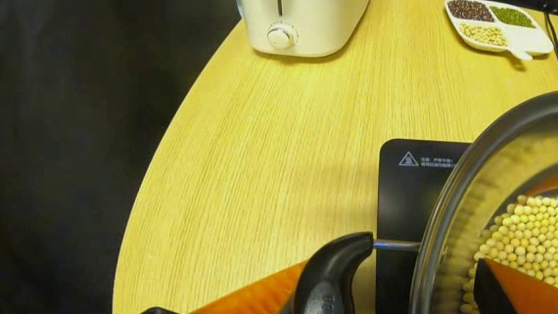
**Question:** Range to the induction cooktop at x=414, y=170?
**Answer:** Depth: 20.5 cm.

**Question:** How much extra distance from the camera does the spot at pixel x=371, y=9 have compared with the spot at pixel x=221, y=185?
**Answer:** I'd say 13.5 cm.

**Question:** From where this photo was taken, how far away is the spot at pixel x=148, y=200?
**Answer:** Maybe 28.6 cm.

